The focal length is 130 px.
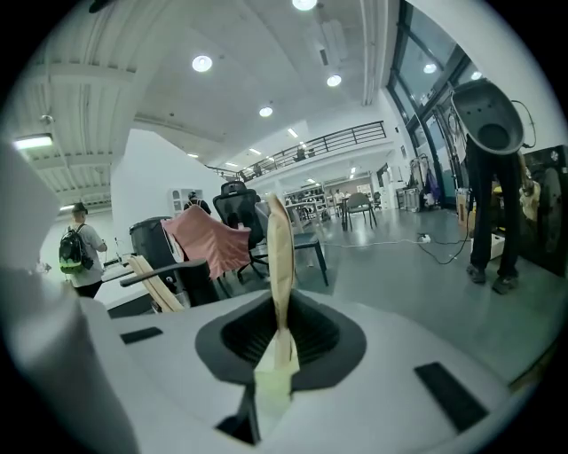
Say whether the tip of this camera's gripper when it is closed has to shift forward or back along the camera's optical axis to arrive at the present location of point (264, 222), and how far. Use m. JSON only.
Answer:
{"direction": "forward", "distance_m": 0.974}

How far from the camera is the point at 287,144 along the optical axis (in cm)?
674.8

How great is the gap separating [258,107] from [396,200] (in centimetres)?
661.5

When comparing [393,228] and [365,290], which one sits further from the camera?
[393,228]

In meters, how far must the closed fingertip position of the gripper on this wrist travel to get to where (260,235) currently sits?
1.559

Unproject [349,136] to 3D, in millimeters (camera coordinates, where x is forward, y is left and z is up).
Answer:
(4526, -2616, 3570)

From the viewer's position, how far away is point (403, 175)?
3.604 m

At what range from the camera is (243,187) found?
4.992 ft

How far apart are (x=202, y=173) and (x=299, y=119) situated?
5.054 meters

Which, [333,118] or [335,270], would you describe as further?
[333,118]

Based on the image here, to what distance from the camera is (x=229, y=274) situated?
176.4 cm

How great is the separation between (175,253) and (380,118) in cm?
747.6

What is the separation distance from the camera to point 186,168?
9.947 feet

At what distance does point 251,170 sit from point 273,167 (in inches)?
55.99

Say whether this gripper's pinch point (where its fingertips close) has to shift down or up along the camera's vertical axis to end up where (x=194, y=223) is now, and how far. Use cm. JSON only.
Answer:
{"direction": "up", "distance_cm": 6.9}

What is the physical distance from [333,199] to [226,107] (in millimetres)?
5876

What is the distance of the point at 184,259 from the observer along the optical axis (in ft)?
3.180

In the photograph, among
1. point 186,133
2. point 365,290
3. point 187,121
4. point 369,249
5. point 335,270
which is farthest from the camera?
point 186,133

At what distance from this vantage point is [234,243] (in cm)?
116.7

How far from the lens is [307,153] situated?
5572mm

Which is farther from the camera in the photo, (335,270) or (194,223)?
(335,270)

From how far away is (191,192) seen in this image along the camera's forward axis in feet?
7.997

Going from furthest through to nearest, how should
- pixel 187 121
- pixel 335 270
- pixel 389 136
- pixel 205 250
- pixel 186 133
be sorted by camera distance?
1. pixel 186 133
2. pixel 187 121
3. pixel 389 136
4. pixel 335 270
5. pixel 205 250

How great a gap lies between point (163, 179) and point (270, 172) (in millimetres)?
4441

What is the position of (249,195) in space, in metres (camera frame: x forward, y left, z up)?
(1.512, 0.404, 0.346)

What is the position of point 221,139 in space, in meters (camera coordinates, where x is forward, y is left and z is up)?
(5.948, 3.308, 4.499)

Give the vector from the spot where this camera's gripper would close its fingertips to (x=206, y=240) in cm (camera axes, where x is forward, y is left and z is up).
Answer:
(84.7, 60.1, -6.9)
